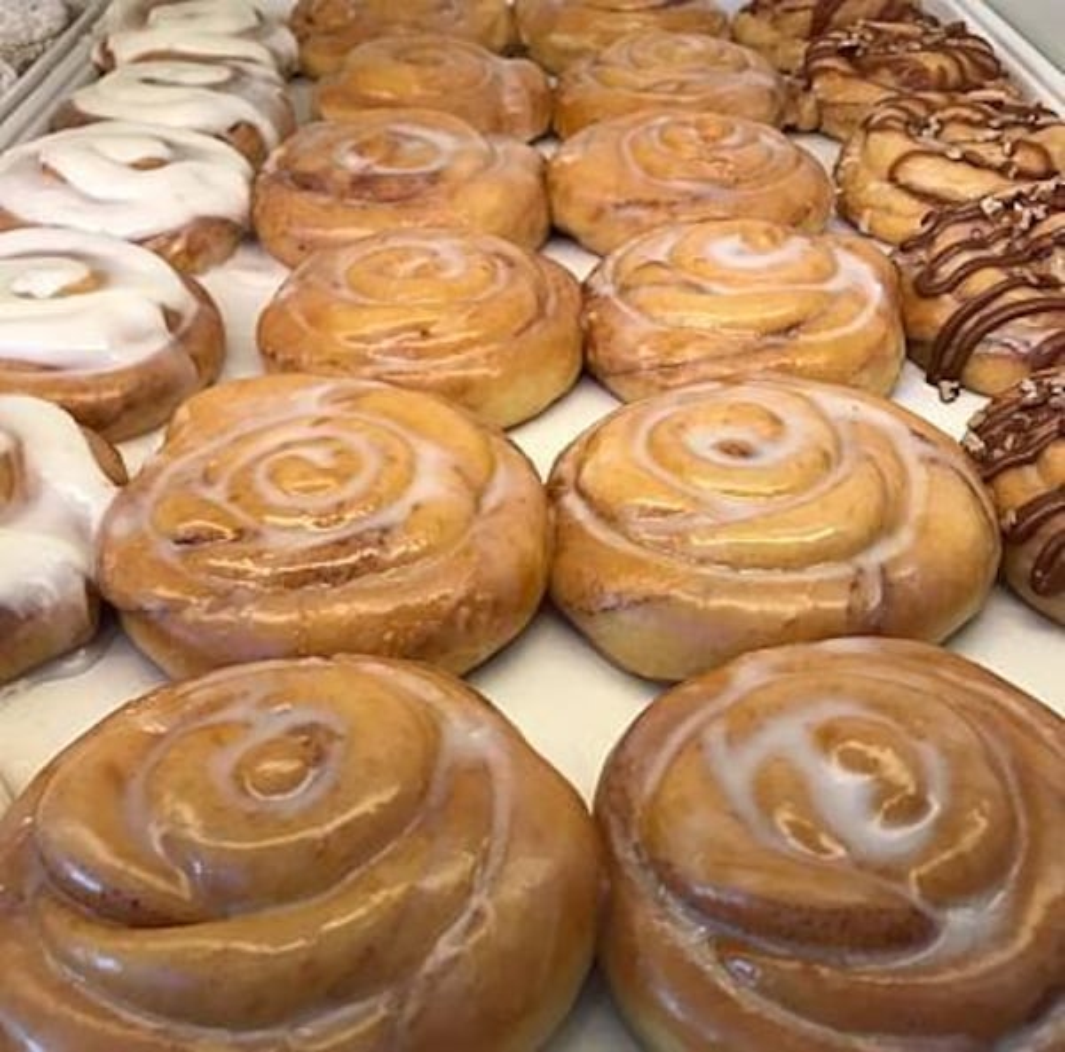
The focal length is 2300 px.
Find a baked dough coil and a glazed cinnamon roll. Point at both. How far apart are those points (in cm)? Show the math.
Baked dough coil: at (765, 526), depth ≈ 57.1 cm
Glazed cinnamon roll: at (838, 859), depth ≈ 48.1 cm
Gap across the image ≈ 7.0 cm
Depth gap = 57.1 − 48.1 = 9.0 cm
Distance = √(gap across the image² + depth gap²) = √(7.0² + 9.0²) = 11.4 cm
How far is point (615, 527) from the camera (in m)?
0.585
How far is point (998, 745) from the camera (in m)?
0.505
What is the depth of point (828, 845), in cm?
48.4
